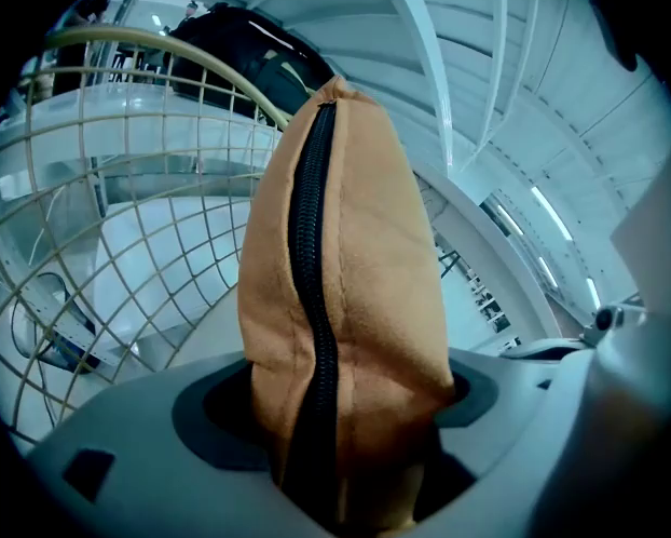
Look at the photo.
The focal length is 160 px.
[INFO] camera range to the cushion at (347, 242): 6 centimeters
[INFO] dist point (224, 307) to point (402, 162): 28 centimeters
[INFO] lens-to-point (402, 162) distance: 8 centimeters
[INFO] less depth (point (207, 310) vs point (386, 227)): point (386, 227)
[INFO] 3D dist point (207, 310) to point (383, 244): 26 centimeters
[INFO] depth order point (224, 307) vs point (383, 244) - farther: point (224, 307)
[INFO] straight-line distance the cushion at (347, 242) to point (388, 282): 2 centimeters
[INFO] real distance point (386, 227) to point (356, 259): 2 centimeters
